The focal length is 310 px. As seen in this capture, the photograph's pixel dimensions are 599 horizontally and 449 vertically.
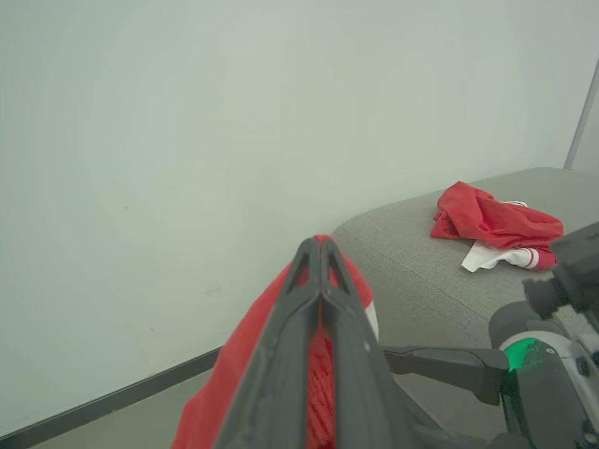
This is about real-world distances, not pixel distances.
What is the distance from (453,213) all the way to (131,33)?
0.578m

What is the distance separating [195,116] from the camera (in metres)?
0.511

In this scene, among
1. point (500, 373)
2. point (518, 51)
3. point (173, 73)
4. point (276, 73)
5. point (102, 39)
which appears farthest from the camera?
point (518, 51)

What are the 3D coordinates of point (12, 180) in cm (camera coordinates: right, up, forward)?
(-39.1, 6.0, 41.6)

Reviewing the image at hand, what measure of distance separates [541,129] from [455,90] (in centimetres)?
66.8

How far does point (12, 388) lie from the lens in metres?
0.494

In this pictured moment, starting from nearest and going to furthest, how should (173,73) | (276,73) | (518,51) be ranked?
(173,73), (276,73), (518,51)

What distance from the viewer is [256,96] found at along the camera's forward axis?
0.551m

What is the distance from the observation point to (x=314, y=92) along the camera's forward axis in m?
0.606

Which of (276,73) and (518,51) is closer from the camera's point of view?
(276,73)

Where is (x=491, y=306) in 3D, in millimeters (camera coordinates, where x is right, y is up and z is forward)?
(281, -120, 420)

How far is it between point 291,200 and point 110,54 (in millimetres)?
388

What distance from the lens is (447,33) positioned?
73.1 centimetres

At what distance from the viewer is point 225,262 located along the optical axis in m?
0.634

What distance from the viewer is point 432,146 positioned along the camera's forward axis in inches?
33.54

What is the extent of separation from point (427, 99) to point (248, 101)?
19.27 inches

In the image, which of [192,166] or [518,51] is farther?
[518,51]

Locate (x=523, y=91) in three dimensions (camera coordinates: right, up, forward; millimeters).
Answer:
(779, 464, 1007)

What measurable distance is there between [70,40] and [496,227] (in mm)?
692

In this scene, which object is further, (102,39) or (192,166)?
(192,166)

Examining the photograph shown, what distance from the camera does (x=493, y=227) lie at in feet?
1.655

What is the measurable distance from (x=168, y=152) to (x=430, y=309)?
49.7 cm

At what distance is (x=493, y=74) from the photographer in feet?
2.914
